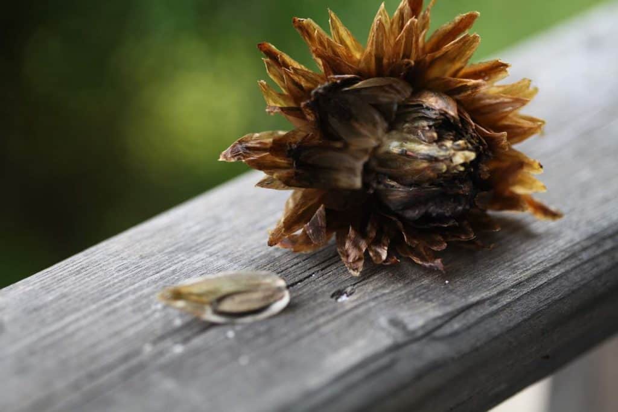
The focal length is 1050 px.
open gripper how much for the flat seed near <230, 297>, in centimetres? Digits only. 0.7
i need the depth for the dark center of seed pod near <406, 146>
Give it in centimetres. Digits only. 16.5
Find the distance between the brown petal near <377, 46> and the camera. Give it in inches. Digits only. 6.6
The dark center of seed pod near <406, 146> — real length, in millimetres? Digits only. 30
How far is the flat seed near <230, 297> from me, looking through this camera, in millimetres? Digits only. 155
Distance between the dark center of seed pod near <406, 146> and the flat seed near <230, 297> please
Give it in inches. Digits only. 1.4
